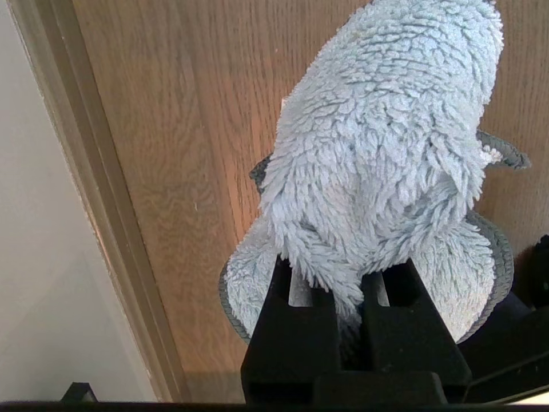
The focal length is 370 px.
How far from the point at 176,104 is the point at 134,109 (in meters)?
0.050

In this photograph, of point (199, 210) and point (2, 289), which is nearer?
point (2, 289)

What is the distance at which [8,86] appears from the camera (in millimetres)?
343

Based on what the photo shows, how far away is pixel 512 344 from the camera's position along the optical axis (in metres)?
0.335

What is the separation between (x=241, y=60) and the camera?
42.5 cm

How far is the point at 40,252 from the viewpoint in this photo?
382mm

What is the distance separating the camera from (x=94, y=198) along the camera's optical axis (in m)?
0.447

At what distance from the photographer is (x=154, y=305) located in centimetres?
57.9

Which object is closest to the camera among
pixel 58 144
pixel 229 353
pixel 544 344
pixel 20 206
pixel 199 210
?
pixel 544 344

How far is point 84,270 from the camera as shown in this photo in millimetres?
450

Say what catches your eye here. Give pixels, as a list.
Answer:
- cloth (382, 142)

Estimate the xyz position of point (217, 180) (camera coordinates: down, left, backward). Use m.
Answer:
(-0.033, 0.075, -0.499)

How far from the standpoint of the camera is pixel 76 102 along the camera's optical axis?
0.411 meters

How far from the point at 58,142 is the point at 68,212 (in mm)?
74

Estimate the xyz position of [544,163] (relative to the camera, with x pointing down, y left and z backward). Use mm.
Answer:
(-54, -344, -451)

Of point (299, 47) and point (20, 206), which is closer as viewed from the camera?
point (20, 206)

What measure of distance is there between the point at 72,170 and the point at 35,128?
62 mm

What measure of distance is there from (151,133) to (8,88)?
0.152 metres
